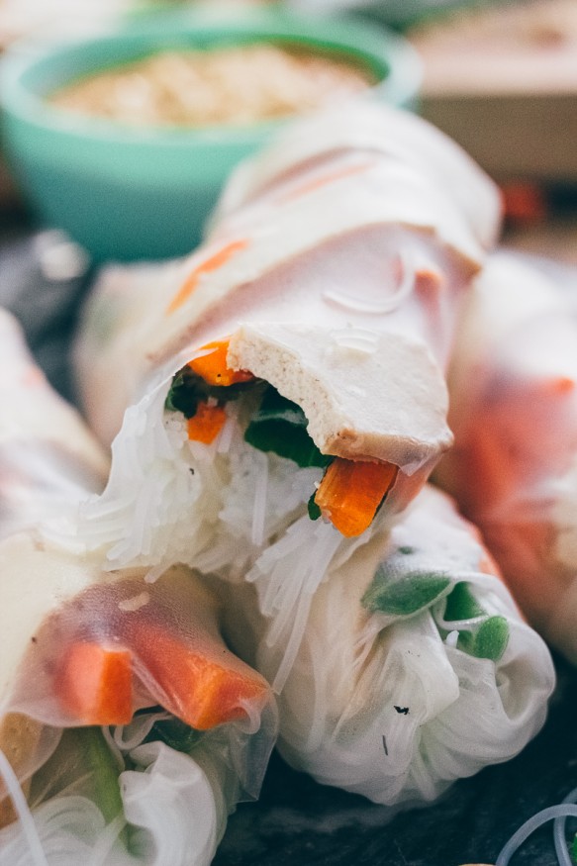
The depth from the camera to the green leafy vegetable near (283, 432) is 22.0 centimeters.
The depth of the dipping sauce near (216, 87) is 35.9 centimeters.
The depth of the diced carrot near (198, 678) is 21.0 centimeters.
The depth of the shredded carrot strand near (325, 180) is 27.0 centimeters.
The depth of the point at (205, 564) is 22.7 centimeters.
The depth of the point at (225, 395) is 22.0 centimeters.
